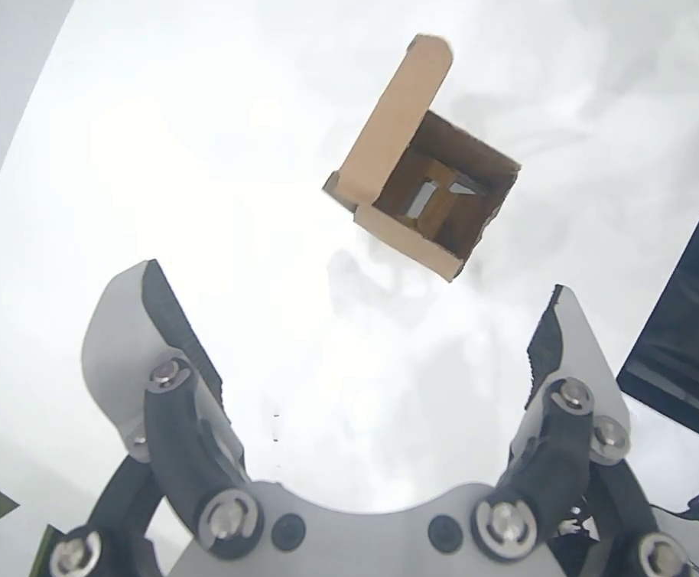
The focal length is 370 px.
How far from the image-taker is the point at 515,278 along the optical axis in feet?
1.004

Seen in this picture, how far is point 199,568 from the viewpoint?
5.6 centimetres

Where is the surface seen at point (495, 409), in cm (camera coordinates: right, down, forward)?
(12.9, 10.7, 31.9)

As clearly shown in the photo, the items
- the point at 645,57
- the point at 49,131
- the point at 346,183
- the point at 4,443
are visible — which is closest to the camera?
the point at 346,183

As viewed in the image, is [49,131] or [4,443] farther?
[4,443]

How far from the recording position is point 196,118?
0.318 metres

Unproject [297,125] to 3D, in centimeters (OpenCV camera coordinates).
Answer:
(-4.5, -13.9, 31.0)

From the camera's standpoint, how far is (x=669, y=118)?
0.922 feet

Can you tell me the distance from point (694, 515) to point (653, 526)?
77.7cm

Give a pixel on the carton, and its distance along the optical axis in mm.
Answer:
(430, 200), 299 mm

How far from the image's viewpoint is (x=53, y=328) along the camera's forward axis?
34.8 cm

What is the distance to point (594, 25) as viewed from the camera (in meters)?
0.279

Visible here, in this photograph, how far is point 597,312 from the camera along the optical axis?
11.92 inches

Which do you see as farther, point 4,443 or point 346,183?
point 4,443

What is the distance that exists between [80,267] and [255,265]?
6.53 inches

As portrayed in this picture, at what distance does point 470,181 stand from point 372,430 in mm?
231

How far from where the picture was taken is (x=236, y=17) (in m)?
0.307

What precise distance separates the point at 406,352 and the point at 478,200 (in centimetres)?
14.1
